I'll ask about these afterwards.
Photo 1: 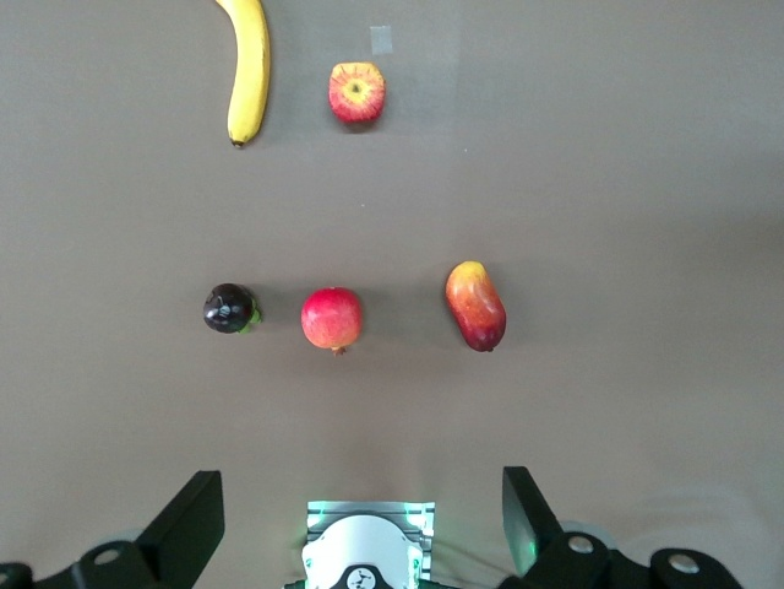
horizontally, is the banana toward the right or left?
left
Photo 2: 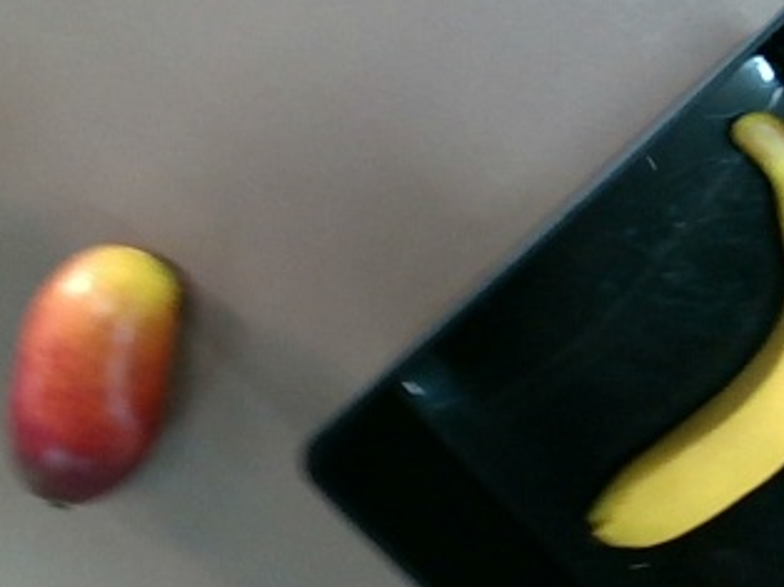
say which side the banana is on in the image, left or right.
right
